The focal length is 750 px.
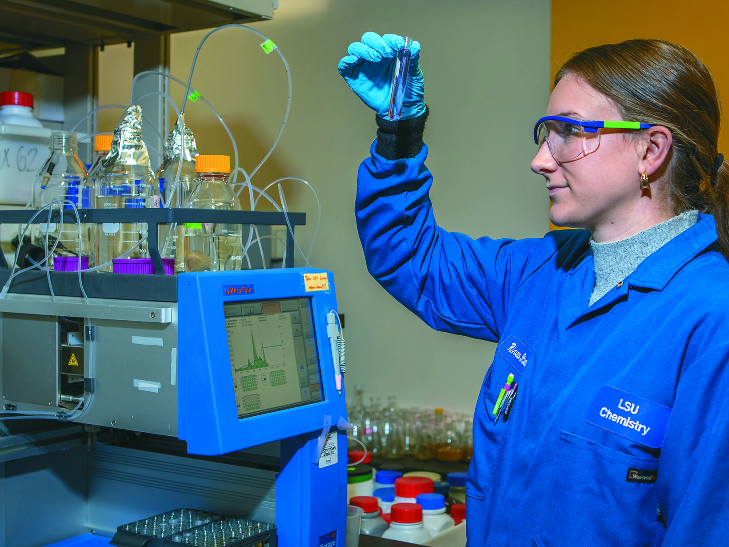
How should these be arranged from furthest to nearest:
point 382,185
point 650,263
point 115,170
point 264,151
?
1. point 264,151
2. point 115,170
3. point 382,185
4. point 650,263

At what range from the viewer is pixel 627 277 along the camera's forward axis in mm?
1115

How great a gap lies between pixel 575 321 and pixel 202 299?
577 mm

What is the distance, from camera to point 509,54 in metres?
3.08

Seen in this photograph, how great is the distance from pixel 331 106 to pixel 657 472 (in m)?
2.88

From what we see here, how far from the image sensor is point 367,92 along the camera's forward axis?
130cm

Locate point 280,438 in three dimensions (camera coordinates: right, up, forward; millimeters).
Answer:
(-139, -274, 1258)

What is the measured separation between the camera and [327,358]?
4.49 ft

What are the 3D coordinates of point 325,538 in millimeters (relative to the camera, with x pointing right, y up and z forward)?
(-70, -476, 1361)

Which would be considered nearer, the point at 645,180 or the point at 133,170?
the point at 645,180

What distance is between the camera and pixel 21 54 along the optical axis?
2117 mm

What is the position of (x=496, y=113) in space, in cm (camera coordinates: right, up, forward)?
(55, 67, 314)

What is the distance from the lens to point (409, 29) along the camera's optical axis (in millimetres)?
3386

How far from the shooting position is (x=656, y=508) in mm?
997

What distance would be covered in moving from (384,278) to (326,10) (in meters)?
2.53

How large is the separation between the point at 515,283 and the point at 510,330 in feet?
0.41

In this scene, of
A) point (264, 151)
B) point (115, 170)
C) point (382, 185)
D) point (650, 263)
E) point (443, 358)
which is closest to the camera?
point (650, 263)

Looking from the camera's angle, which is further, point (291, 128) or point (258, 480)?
point (291, 128)

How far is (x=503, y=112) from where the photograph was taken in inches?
123

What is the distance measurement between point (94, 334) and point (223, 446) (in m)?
0.33

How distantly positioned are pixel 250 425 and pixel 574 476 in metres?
0.51

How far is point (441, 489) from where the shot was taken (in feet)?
7.86

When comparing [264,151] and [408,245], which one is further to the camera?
[264,151]
